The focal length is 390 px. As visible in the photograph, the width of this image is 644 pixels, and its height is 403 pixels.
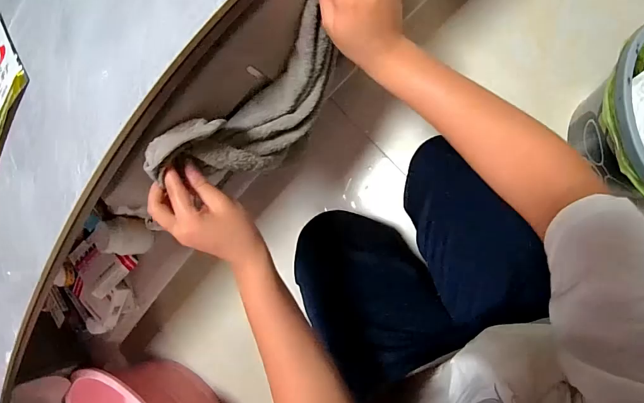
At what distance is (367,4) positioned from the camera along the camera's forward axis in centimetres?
28.8

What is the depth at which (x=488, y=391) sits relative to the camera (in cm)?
21.9

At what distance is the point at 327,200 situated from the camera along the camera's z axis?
695 millimetres

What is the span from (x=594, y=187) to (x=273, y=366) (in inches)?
13.17

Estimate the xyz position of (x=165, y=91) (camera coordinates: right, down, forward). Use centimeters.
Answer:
(-14.0, -9.0, 30.9)

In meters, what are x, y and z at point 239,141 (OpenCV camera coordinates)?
(-0.088, -0.061, 0.403)

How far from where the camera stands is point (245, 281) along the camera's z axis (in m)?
0.360

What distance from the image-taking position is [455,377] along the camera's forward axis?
0.877ft

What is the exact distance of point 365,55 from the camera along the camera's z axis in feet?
1.089

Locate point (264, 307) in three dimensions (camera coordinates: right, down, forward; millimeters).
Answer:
(-57, 103, 362)

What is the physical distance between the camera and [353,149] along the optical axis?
2.311 feet

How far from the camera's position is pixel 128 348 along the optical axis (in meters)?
0.794

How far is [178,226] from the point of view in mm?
336
